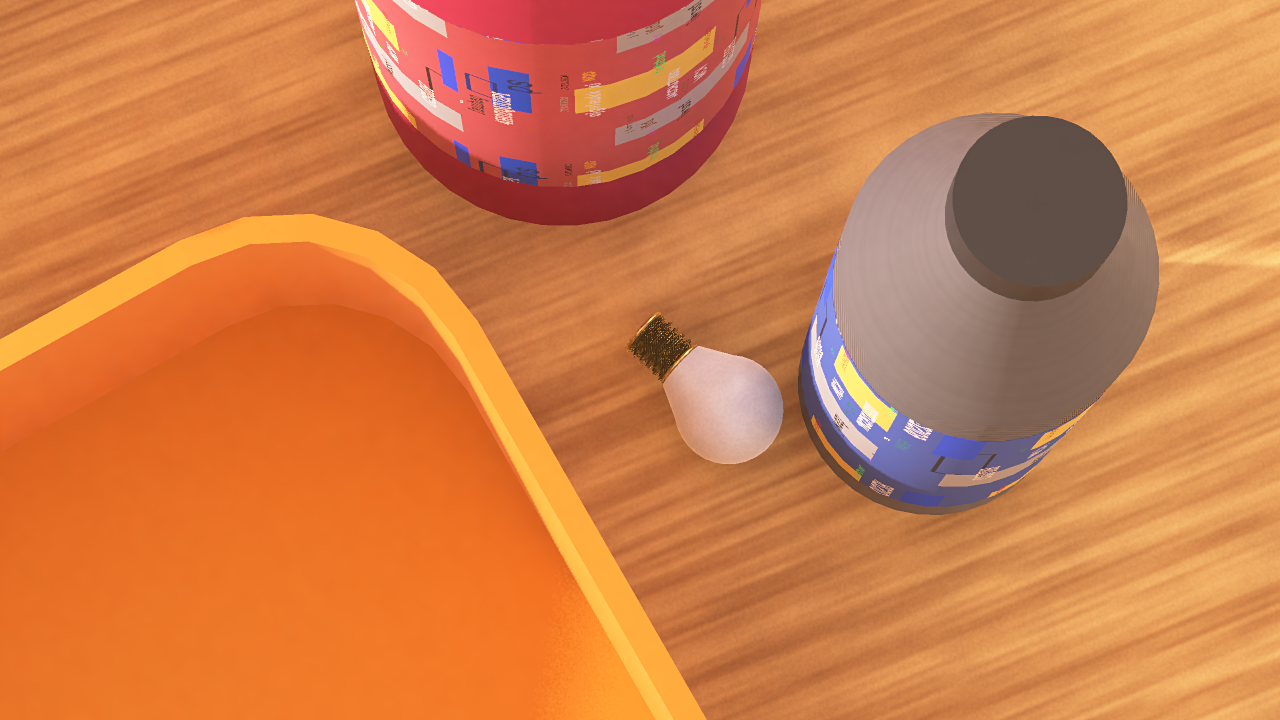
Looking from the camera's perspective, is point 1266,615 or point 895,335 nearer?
point 895,335

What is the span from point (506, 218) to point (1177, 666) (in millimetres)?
183

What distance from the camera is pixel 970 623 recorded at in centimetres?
73.3

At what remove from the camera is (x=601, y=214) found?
740 mm

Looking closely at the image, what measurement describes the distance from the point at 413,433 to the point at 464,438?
0.012 meters

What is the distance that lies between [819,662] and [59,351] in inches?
7.21

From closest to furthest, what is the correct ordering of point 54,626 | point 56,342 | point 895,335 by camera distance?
point 895,335, point 56,342, point 54,626

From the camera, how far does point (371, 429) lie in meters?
0.736

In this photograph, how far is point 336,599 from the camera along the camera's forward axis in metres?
0.729

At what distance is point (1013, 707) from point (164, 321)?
207 millimetres

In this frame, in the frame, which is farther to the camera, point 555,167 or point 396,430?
point 396,430

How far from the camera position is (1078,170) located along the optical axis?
1.828 feet

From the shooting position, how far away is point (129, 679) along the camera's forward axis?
2.380ft

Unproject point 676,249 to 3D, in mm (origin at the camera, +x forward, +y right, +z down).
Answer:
(747, 8, -25)

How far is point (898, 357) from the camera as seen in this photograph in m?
0.603

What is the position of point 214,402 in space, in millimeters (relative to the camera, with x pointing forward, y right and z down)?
(736, -96, 10)

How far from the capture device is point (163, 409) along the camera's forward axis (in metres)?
0.736
